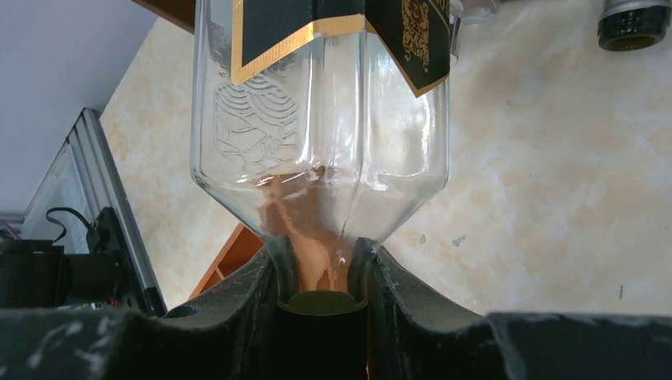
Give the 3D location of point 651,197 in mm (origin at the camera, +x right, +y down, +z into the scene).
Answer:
(172, 4, 193)

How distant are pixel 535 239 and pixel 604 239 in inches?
1.37

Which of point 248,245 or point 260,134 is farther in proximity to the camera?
point 248,245

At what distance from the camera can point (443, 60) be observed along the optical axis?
0.11m

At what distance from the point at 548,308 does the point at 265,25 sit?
223 mm

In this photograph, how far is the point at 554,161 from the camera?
220 millimetres

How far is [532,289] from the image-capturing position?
0.22m

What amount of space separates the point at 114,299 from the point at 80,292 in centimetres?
4.3

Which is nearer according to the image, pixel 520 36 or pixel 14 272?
pixel 520 36

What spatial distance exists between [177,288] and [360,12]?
1.345 feet

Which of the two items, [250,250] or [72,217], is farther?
[72,217]

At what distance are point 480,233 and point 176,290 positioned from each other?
1.118 ft

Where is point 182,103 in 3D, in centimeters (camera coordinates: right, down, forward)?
(-19.3, -10.9, 45.0)

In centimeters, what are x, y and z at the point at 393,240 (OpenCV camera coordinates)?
(4.4, 3.8, 27.2)

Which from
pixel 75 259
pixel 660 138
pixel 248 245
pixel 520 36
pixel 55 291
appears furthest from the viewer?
pixel 75 259

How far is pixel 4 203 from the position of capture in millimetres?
654

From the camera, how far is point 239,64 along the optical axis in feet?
0.29

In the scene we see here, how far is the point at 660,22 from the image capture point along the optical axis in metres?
0.17

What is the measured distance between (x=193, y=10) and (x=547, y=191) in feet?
1.12

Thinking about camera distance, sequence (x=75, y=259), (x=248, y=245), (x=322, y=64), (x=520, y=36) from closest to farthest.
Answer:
(x=322, y=64), (x=520, y=36), (x=248, y=245), (x=75, y=259)

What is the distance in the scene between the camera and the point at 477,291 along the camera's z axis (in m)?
0.24

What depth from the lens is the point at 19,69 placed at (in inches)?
20.19

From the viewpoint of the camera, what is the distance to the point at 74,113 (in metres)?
0.60
